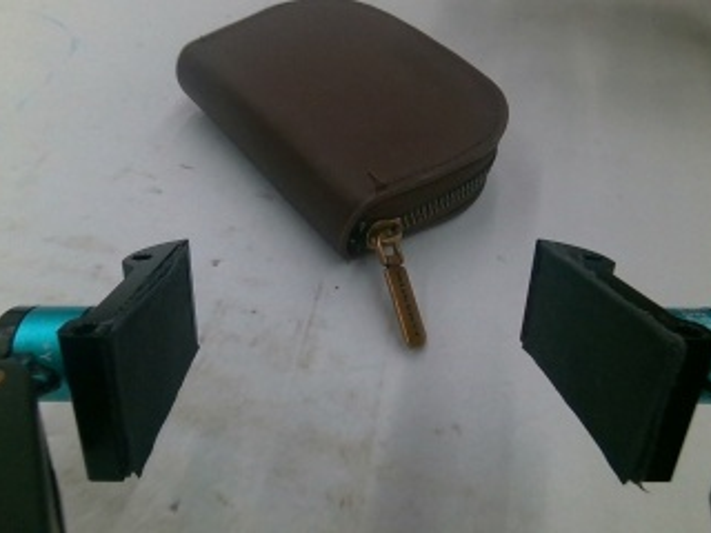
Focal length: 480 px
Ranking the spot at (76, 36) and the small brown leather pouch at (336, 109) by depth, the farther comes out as the spot at (76, 36).
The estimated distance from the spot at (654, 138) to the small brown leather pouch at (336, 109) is 147 millimetres.
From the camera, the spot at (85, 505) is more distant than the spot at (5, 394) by 48 millimetres.
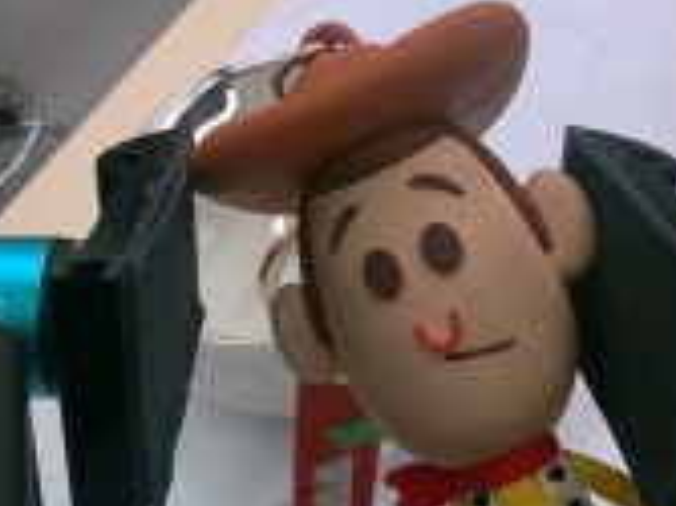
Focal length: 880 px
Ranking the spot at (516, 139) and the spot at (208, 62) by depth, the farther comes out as the spot at (208, 62).
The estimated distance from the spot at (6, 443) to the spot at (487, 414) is 41 millimetres.
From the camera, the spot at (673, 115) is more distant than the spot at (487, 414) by 353 millimetres.
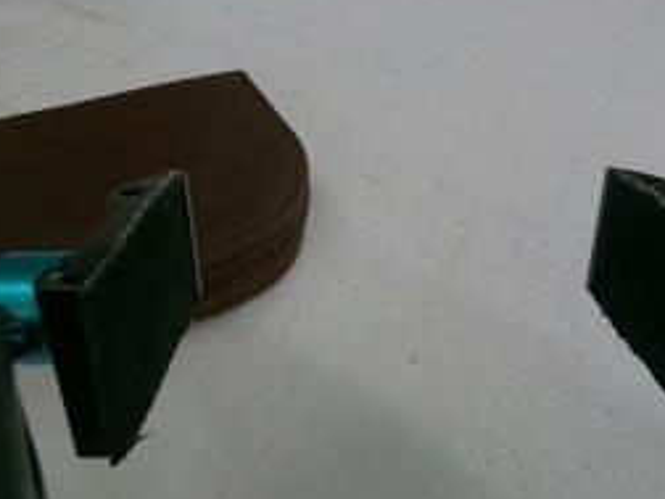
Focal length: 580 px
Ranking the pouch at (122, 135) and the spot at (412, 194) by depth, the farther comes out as the spot at (412, 194).
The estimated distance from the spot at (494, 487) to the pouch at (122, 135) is 143 millimetres.
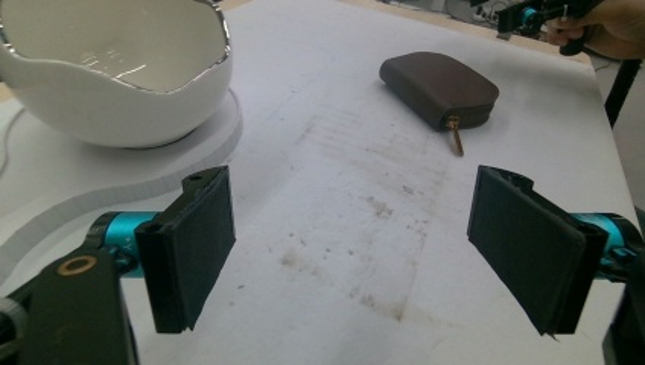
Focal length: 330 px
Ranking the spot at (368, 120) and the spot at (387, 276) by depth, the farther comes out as the spot at (368, 120).
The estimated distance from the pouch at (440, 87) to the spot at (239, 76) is 202 millimetres.
